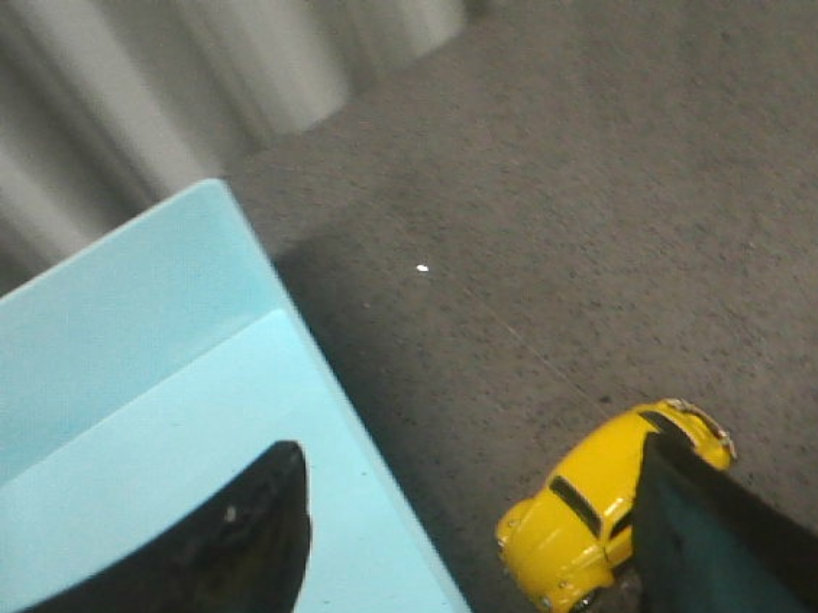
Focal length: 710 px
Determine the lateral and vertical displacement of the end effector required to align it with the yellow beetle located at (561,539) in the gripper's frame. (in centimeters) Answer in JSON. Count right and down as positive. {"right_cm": 4.0, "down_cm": 10.5}
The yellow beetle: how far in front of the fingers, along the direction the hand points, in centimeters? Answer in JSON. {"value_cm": 13.2}
